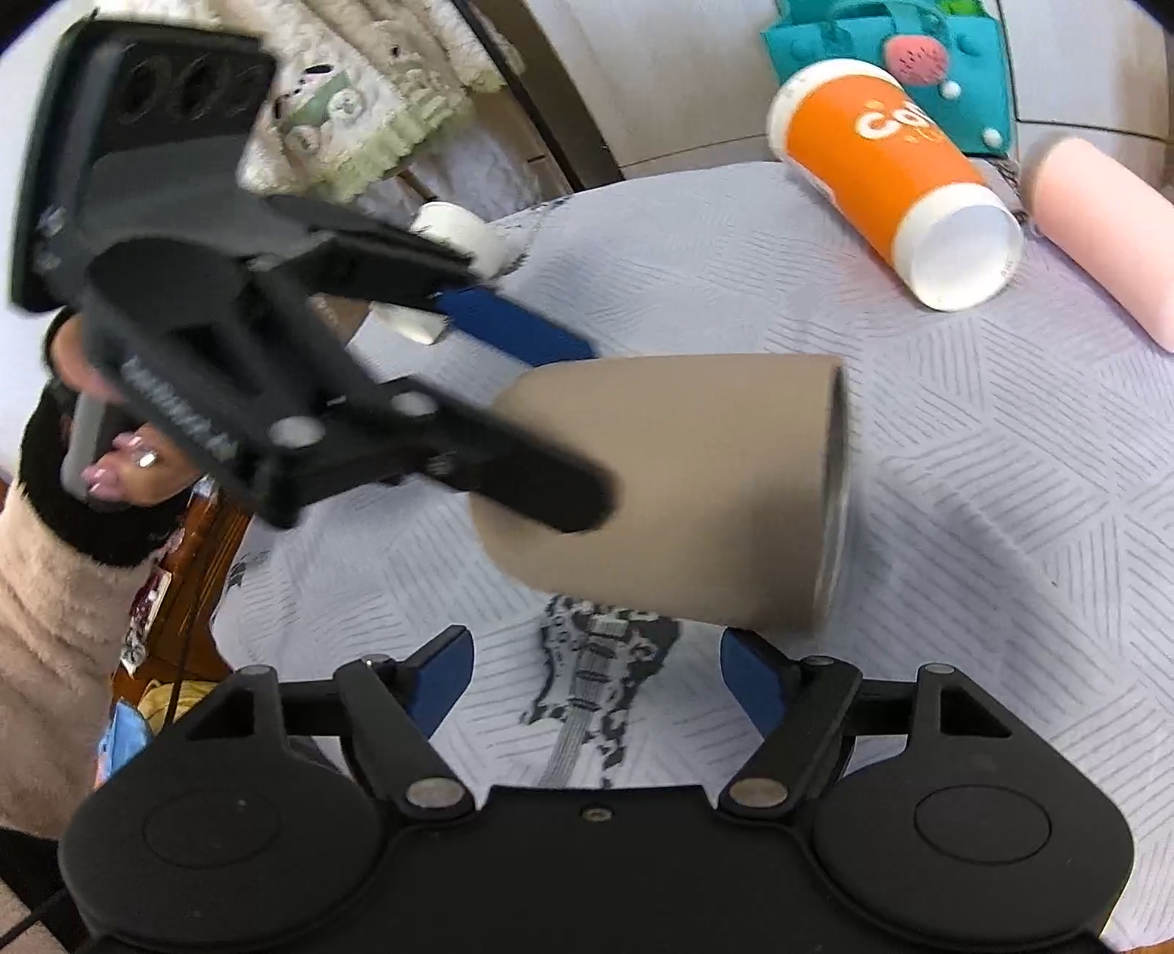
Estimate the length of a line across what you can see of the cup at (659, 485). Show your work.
Physical size ≈ 6.5 cm
Endpoints: (657, 613), (662, 357)
Size in the image = √((662 - 657)² + (613 - 357)²) = 256 px
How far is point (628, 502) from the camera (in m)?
0.124
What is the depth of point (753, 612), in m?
0.123
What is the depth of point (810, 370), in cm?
11.7
